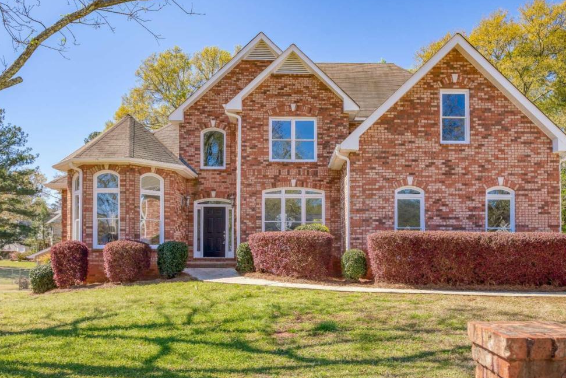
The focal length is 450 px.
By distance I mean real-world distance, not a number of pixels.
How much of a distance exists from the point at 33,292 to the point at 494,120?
49.8ft

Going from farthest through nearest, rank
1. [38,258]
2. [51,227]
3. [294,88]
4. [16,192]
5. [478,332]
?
1. [51,227]
2. [16,192]
3. [38,258]
4. [294,88]
5. [478,332]

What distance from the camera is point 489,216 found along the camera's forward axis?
13.9m

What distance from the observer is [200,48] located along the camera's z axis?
33.9 meters

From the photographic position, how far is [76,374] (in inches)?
214

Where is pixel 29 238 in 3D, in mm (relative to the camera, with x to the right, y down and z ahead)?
(-22423, 4428, 40181)

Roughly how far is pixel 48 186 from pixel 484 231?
17.5m

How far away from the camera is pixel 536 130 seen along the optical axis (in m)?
13.9

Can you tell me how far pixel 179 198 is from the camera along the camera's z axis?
54.4ft

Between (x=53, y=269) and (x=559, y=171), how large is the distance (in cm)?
1577

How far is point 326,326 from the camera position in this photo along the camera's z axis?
7.32 metres

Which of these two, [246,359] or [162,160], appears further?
[162,160]

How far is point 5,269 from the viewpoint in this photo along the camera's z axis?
3203 centimetres

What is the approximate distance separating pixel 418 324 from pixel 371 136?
25.2ft

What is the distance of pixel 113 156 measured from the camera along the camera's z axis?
14.6 metres

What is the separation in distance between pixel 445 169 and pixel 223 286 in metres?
7.81

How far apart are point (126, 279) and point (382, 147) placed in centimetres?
865

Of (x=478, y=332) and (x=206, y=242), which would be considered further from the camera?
(x=206, y=242)

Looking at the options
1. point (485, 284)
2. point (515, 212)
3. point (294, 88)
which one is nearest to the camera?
point (485, 284)

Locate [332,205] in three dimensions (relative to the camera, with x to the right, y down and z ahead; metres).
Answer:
(1.84, 0.62, 16.44)

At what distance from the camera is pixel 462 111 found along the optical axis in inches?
563

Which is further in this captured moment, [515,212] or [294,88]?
[294,88]

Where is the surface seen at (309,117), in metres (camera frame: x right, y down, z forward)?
(0.98, -2.66, 16.69)
